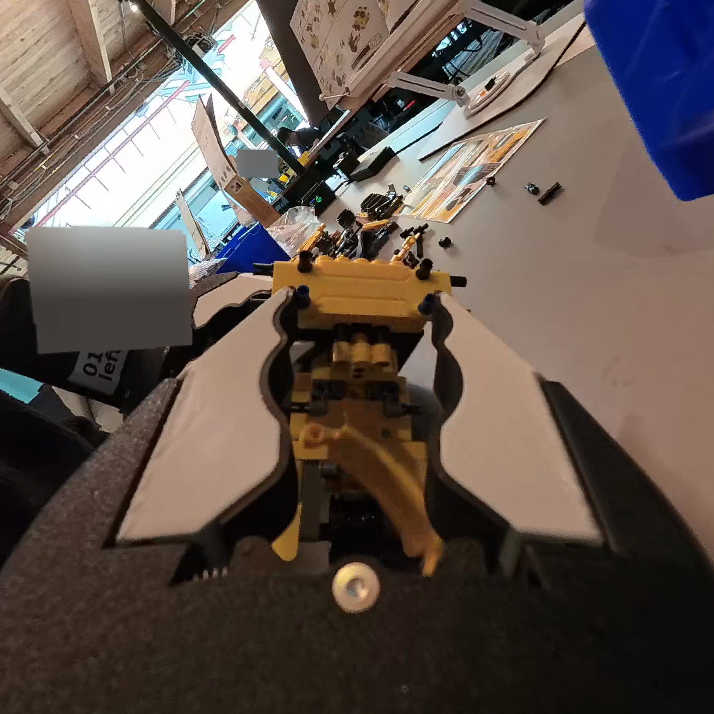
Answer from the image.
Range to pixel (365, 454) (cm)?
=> 16.3
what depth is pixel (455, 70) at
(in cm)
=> 279.2
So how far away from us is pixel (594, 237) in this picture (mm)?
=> 211
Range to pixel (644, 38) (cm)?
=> 13.2
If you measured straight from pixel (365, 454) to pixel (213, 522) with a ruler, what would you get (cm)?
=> 10.1
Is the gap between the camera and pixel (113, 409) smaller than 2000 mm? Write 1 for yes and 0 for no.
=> 1
